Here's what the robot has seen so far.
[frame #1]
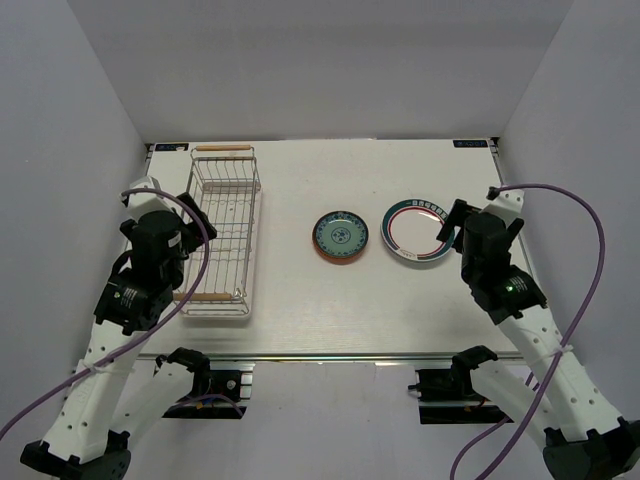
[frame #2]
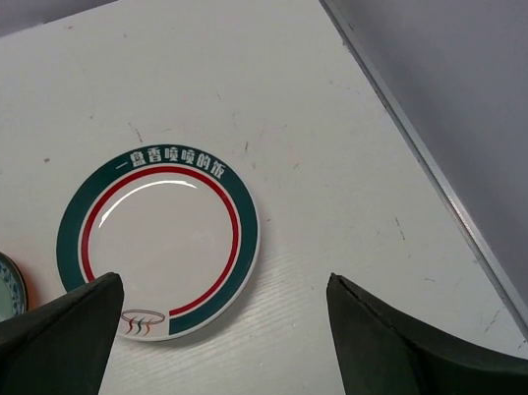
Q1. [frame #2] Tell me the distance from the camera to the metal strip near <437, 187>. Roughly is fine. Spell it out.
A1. forty centimetres

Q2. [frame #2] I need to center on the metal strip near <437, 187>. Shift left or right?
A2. right

